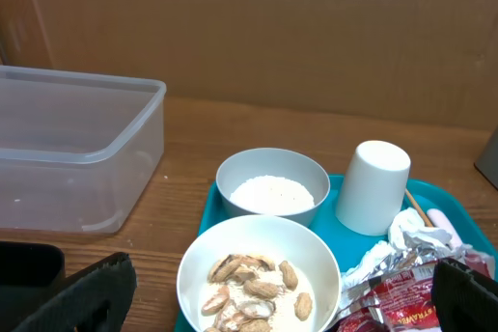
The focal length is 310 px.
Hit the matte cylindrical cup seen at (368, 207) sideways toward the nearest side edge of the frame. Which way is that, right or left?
right
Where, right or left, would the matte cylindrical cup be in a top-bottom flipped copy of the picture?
right
